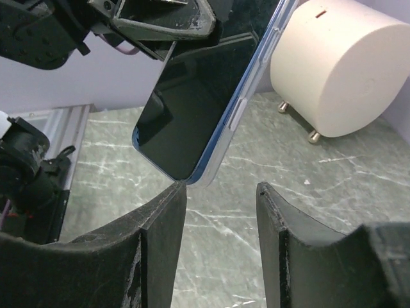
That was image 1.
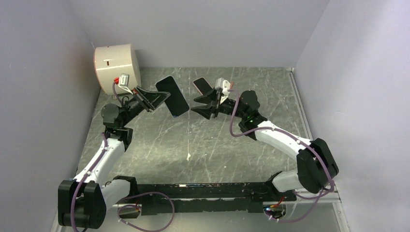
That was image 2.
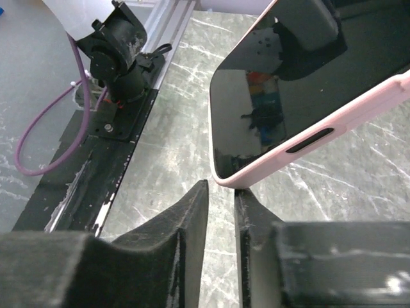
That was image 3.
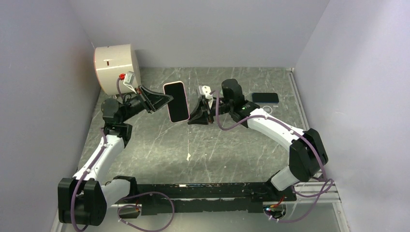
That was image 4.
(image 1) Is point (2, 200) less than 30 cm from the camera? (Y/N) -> N
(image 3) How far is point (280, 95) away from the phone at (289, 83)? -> The actual distance between point (280, 95) and the phone at (289, 83) is close to 0.6 cm.
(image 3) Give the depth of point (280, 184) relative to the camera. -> The distance between the camera and point (280, 184) comes out to 39.4 cm.
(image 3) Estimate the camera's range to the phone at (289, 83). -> The phone at (289, 83) appears at a camera distance of 10.0 cm.
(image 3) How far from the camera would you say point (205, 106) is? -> The distance between the camera and point (205, 106) comes out to 48.3 cm.
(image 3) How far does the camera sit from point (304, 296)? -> Measured from the camera, point (304, 296) is 2.9 cm away.
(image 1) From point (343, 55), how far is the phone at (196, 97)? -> A string stretched from point (343, 55) to the phone at (196, 97) would measure 36.8 cm.
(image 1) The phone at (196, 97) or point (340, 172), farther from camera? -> In terms of distance to the camera, between the phone at (196, 97) and point (340, 172) the larger belongs to point (340, 172).
